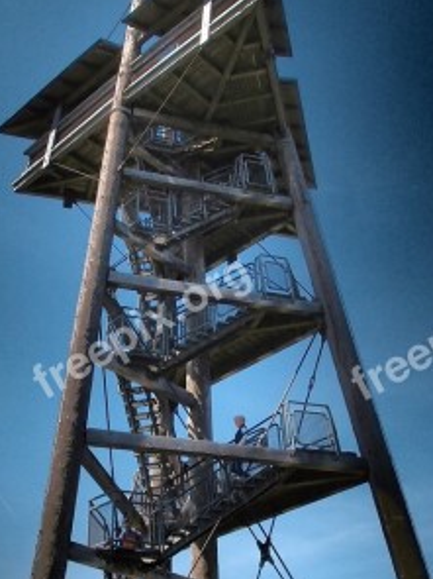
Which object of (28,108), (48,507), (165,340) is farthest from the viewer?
(28,108)

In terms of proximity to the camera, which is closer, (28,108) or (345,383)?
(345,383)

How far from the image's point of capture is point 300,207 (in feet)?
67.1

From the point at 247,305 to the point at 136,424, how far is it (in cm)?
434

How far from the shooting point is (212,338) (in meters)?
18.6

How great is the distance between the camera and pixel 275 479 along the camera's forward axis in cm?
1609

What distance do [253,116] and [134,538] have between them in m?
12.1

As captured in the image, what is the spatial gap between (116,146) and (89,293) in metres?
4.59

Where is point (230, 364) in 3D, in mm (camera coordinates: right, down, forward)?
(365, 2001, 22605)

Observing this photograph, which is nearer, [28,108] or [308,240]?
[308,240]

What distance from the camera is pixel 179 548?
16682 millimetres

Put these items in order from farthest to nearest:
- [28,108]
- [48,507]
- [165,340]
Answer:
1. [28,108]
2. [165,340]
3. [48,507]

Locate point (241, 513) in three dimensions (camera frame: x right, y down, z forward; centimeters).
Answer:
(57, 497, 1844)

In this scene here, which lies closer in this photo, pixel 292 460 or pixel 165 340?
pixel 292 460

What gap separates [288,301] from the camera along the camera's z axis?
18.8 metres

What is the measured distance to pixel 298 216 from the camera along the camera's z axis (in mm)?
20309

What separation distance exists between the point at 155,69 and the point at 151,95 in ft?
2.95

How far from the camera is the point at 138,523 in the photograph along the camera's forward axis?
17.2 m

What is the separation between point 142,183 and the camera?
2134 centimetres

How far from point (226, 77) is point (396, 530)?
475 inches

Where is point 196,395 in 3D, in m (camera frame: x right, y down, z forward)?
(-0.47, 2.52, 20.02)

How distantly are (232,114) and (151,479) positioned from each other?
10110mm

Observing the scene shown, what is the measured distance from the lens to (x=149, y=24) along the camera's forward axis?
929 inches
